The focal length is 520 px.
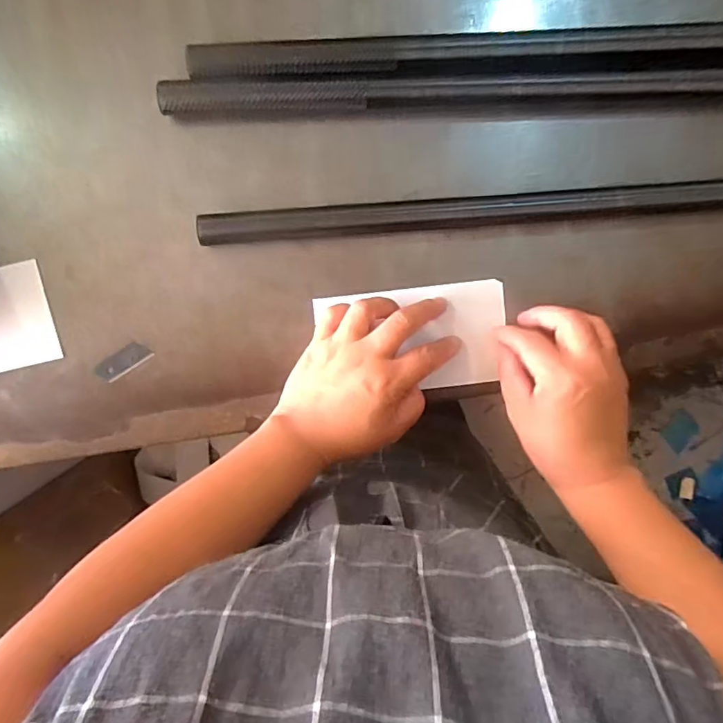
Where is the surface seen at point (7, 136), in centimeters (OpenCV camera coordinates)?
(-27.4, -17.5, 38.0)

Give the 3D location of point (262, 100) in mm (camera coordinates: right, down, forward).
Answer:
(-75, -196, 378)

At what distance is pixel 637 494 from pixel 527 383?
97mm

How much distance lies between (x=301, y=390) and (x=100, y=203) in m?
0.217

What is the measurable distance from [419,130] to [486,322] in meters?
0.156

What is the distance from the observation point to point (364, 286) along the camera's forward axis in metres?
0.417

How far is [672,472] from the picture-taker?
1.281m

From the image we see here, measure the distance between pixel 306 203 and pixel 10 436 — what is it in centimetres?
31.0

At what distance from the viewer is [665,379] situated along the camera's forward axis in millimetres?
1228

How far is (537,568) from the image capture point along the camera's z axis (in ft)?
0.733

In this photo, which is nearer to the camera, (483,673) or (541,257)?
(483,673)

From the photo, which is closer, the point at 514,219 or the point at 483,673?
the point at 483,673

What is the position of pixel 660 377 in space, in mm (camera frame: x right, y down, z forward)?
(670, 33, 1222)

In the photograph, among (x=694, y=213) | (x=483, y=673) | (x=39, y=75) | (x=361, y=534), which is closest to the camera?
(x=483, y=673)

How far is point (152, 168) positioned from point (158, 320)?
118 mm

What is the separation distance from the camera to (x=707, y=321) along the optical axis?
43.2 centimetres

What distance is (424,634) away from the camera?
192mm

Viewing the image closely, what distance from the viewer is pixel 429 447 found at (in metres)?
0.551

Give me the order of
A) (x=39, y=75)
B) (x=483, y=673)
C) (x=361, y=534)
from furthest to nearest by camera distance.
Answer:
(x=39, y=75), (x=361, y=534), (x=483, y=673)

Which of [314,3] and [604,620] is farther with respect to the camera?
[314,3]

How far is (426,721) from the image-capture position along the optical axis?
0.550ft

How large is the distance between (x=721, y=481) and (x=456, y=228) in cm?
122.0

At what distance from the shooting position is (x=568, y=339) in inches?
14.46
